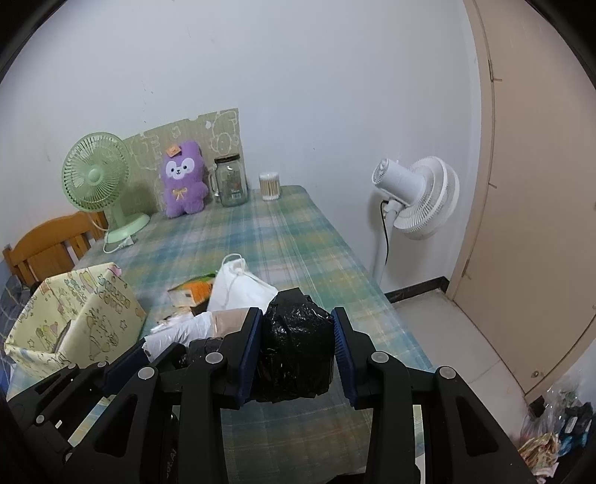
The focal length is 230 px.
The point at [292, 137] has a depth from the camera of 65cm.
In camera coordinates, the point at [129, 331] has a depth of 22cm.
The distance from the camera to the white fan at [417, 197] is 61cm.
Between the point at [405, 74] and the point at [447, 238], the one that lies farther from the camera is the point at [447, 238].
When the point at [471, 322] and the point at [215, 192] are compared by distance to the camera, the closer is the point at [215, 192].
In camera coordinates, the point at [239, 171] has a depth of 58cm.
